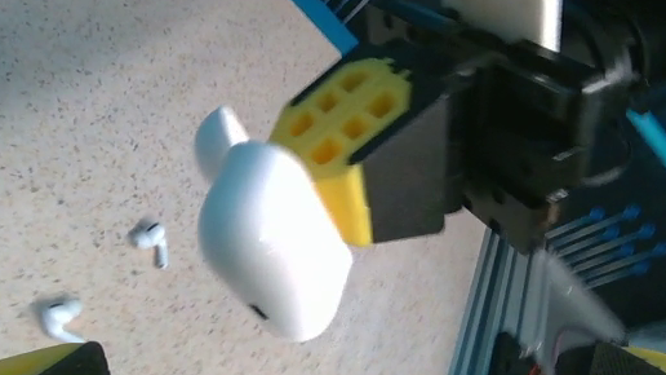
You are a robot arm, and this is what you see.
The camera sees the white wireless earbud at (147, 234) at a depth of 35.2cm.
